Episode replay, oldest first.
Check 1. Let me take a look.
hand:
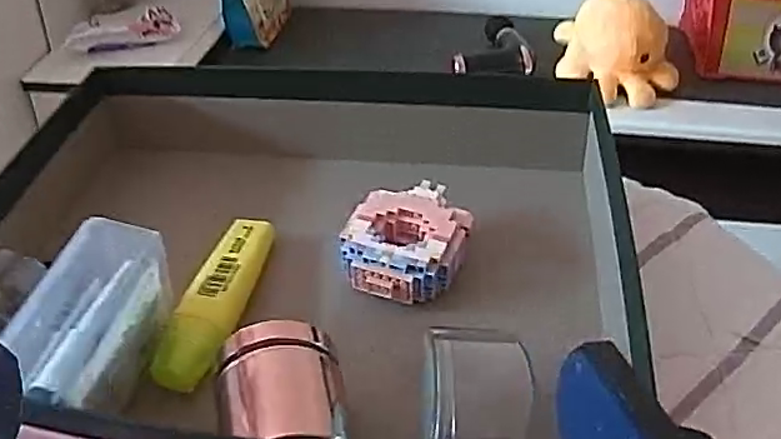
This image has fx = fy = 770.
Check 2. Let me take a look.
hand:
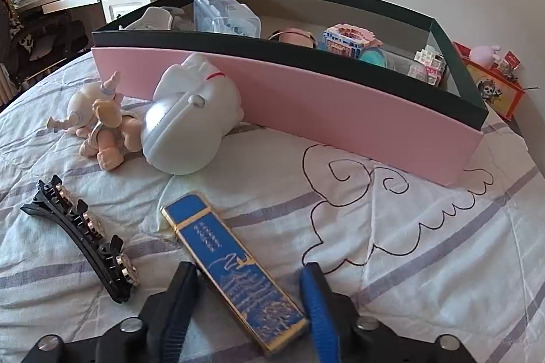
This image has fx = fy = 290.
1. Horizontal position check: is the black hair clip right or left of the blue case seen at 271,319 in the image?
Left
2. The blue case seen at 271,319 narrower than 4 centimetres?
Yes
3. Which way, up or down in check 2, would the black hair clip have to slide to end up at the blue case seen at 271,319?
Down
